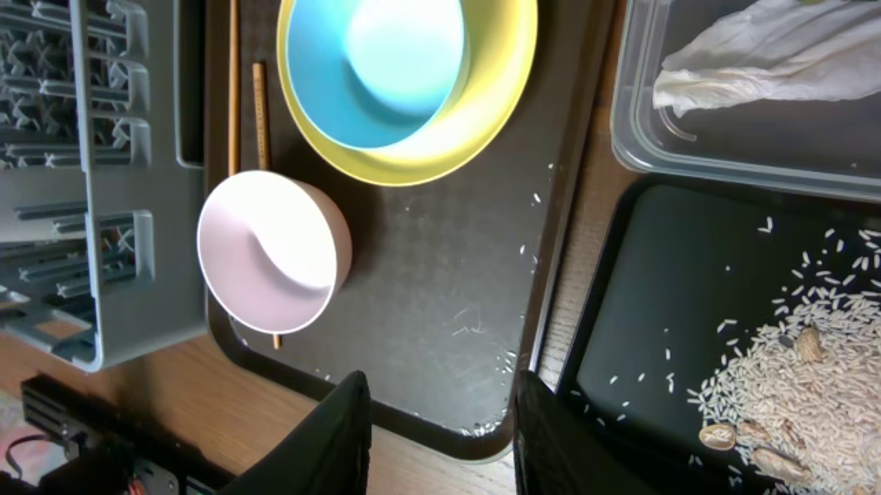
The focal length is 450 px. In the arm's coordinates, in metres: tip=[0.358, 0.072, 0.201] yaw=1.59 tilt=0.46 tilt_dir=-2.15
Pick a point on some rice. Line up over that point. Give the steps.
Rice: pixel (785, 371)
Where the gripper would land: (561, 247)
Offset right in the image ≈ 0.126 m
Offset up in the image ≈ -0.061 m
Image right, in the arm's axes = (cos(yaw), sin(yaw)) = (cos(1.59), sin(1.59)) = (-0.019, 1.000)
Image up, in the arm's axes = (-sin(yaw), cos(yaw)) = (-1.000, -0.019)
Move = offset right × image right + offset up × image up = 0.126 × (-0.019, 1.000) + (-0.061) × (-1.000, -0.019) = (0.059, 0.127) m
New position = tip + move = (0.358, 0.072) + (0.059, 0.127) = (0.417, 0.199) m
Length of the move = √(0.059² + 0.127²) = 0.140 m
Lined up before the move (within 0.02 m)? 0.140 ≥ 0.02, so no
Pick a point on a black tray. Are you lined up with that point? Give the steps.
Black tray: pixel (661, 303)
Where the gripper would land: (561, 247)
Offset right in the image ≈ 0.060 m
Offset up in the image ≈ -0.030 m
Image right, in the arm's axes = (cos(yaw), sin(yaw)) = (cos(1.59), sin(1.59)) = (-0.019, 1.000)
Image up, in the arm's axes = (-sin(yaw), cos(yaw)) = (-1.000, -0.019)
Move = offset right × image right + offset up × image up = 0.060 × (-0.019, 1.000) + (-0.030) × (-1.000, -0.019) = (0.029, 0.061) m
New position = tip + move = (0.358, 0.072) + (0.029, 0.061) = (0.387, 0.133) m
Length of the move = √(0.029² + 0.061²) = 0.068 m
Lined up (within 0.02 m)? 0.068 ≥ 0.02, so no
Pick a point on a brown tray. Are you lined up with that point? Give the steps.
Brown tray: pixel (454, 275)
Where the gripper would land: (561, 247)
Offset right in the image ≈ -0.073 m
Offset up in the image ≈ -0.027 m
Image right, in the arm's axes = (cos(yaw), sin(yaw)) = (cos(1.59), sin(1.59)) = (-0.019, 1.000)
Image up, in the arm's axes = (-sin(yaw), cos(yaw)) = (-1.000, -0.019)
Move = offset right × image right + offset up × image up = -0.073 × (-0.019, 1.000) + (-0.027) × (-1.000, -0.019) = (0.028, -0.072) m
New position = tip + move = (0.358, 0.072) + (0.028, -0.072) = (0.386, 0.000) m
Length of the move = √(0.028² + (-0.072)²) = 0.077 m
Lined up (within 0.02 m)? 0.077 ≥ 0.02, so no
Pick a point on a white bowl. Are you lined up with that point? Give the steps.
White bowl: pixel (270, 248)
Where the gripper would land: (561, 247)
Offset right in the image ≈ -0.231 m
Offset up in the image ≈ -0.018 m
Image right, in the arm's axes = (cos(yaw), sin(yaw)) = (cos(1.59), sin(1.59)) = (-0.019, 1.000)
Image up, in the arm's axes = (-sin(yaw), cos(yaw)) = (-1.000, -0.019)
Move = offset right × image right + offset up × image up = -0.231 × (-0.019, 1.000) + (-0.018) × (-1.000, -0.019) = (0.022, -0.231) m
New position = tip + move = (0.358, 0.072) + (0.022, -0.231) = (0.380, -0.159) m
Length of the move = √(0.022² + (-0.231)²) = 0.232 m
Lined up (within 0.02 m)? 0.232 ≥ 0.02, so no
